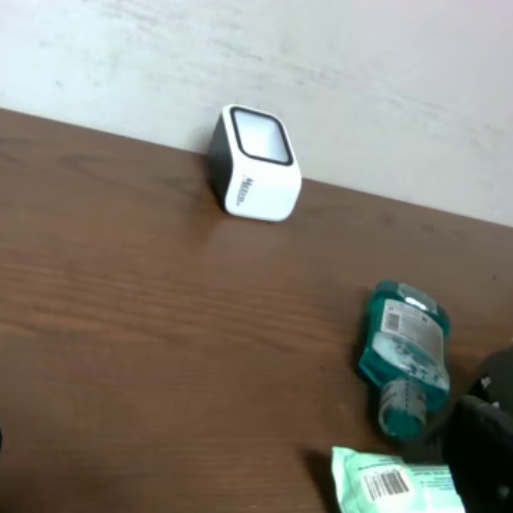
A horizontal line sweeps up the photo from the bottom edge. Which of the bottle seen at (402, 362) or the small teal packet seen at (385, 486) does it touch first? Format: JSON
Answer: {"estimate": "the small teal packet"}
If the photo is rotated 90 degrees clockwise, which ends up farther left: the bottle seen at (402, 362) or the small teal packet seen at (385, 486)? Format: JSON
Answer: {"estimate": "the small teal packet"}
